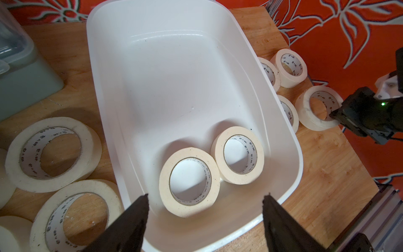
Compute the lateral displacement of the roll at pixel (188, 153) from the center of the fingertips. Something like 1.1 inches left.
